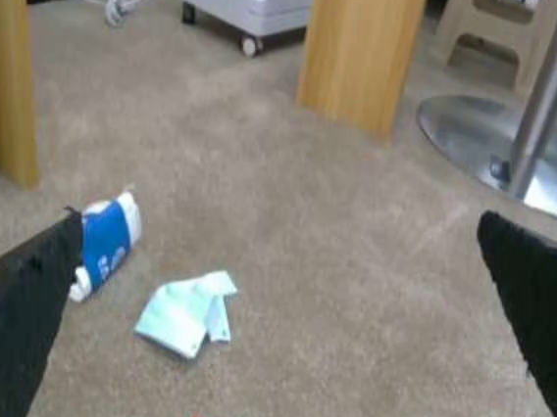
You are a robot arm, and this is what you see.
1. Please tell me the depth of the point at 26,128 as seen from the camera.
Approximately 662 mm.
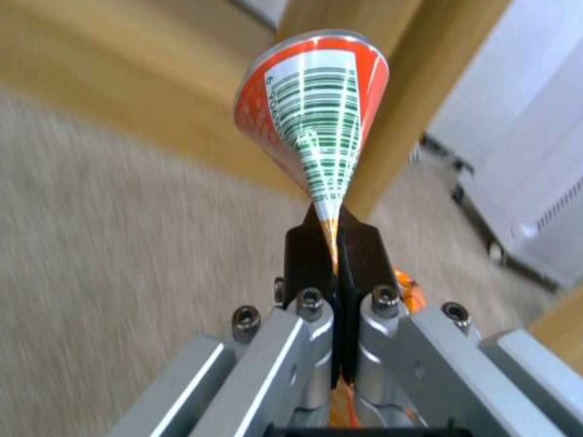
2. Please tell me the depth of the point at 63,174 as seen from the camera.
Approximately 360 mm.
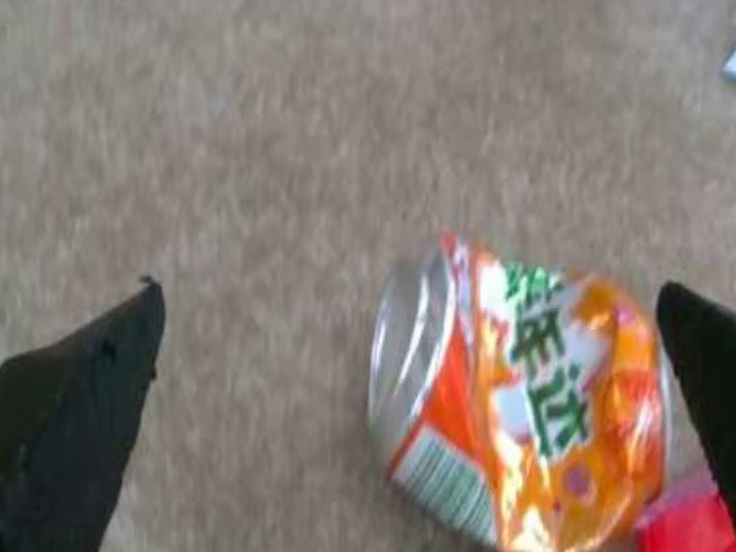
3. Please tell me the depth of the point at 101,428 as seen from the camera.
Approximately 98 mm.
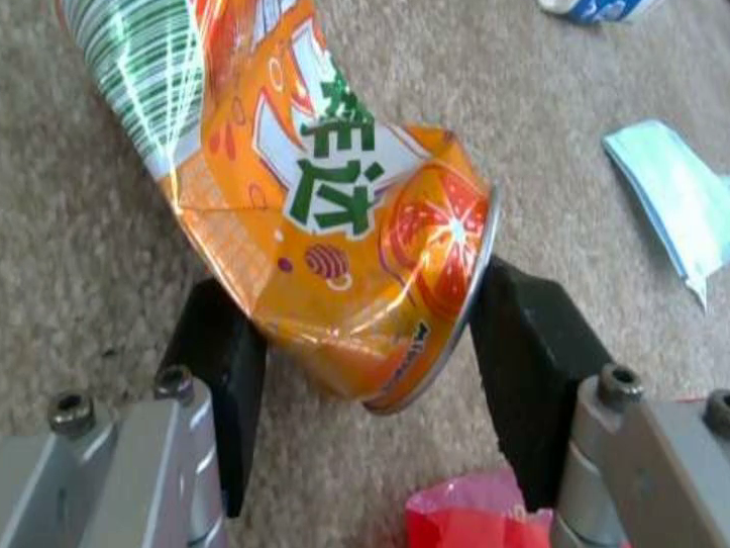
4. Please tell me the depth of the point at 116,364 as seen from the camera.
Approximately 105 mm.
